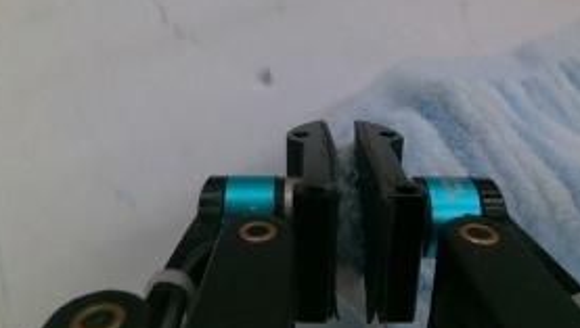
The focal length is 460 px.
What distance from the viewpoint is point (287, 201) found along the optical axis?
8.2 cm

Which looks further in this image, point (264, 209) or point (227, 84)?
point (227, 84)

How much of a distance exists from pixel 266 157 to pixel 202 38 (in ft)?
0.175

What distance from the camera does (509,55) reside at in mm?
161

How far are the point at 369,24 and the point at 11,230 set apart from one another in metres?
0.134

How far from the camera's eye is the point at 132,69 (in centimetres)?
15.3

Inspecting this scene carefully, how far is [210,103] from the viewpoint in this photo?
0.148 m

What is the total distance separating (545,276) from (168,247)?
0.094 meters

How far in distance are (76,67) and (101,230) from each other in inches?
2.37

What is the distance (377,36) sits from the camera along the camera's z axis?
0.164 m

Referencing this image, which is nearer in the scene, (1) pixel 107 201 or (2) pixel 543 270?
(2) pixel 543 270

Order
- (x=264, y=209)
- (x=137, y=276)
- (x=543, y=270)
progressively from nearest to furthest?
(x=543, y=270) → (x=264, y=209) → (x=137, y=276)

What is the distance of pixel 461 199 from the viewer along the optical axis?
80mm

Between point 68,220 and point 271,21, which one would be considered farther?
point 271,21

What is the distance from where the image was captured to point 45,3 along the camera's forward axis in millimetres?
165

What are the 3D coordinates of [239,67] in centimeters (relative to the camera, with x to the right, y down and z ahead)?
(-1.7, -3.3, 15.5)

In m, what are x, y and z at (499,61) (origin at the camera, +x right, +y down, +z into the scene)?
(0.075, -0.037, 0.159)

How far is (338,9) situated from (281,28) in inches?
0.94

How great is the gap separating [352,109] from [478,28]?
68 mm

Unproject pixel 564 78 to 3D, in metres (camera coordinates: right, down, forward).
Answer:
(0.094, -0.030, 0.153)

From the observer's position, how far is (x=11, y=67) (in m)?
0.151

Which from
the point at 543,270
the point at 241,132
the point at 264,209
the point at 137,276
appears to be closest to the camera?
the point at 543,270

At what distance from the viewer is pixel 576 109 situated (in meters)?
0.143
